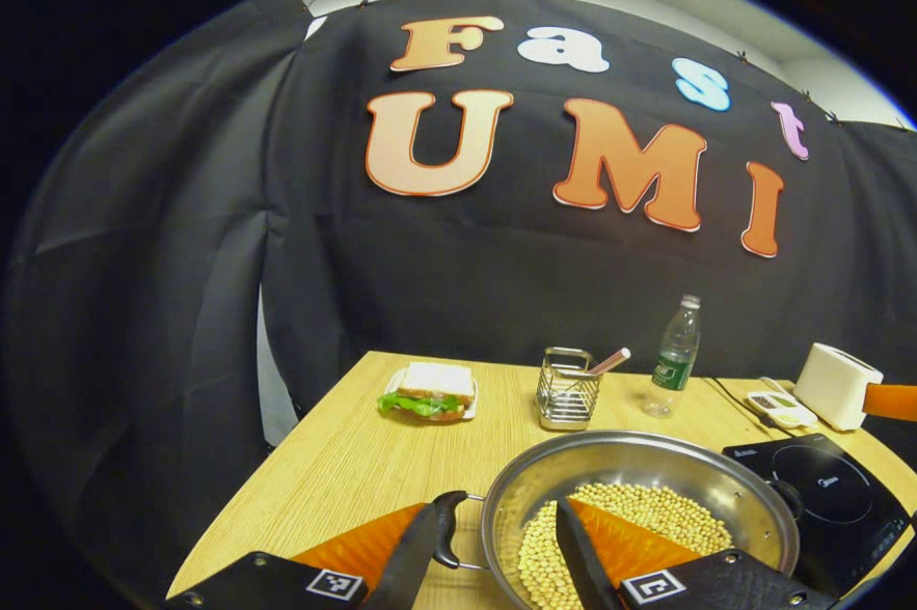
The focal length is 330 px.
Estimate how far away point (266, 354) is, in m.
0.640
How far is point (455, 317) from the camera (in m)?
0.734
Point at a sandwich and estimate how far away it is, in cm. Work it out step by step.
Position in the image: (434, 390)
Opposite edges: (395, 388), (474, 395)
Size in the image = √((474 − 395)² + (395 − 388)²) = 79 px
True size ≈ 10.7 cm
Distance = focal length × true size / size in the image = 330 × 10.7 / 79 = 44.7 cm
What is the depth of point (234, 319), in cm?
53.3
